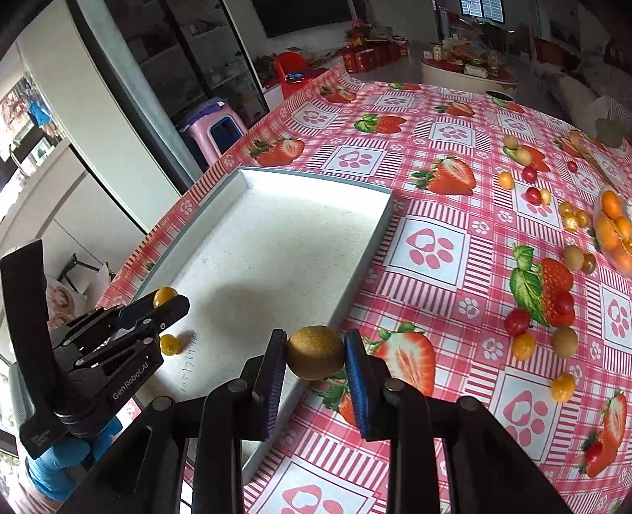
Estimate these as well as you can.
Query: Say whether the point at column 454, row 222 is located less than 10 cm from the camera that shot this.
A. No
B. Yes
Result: A
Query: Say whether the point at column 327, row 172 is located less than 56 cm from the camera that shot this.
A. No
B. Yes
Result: B
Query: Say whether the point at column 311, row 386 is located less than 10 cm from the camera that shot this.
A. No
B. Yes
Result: A
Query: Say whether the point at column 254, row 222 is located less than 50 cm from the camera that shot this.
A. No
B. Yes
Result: B
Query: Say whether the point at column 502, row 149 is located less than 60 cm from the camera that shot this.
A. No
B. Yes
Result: B
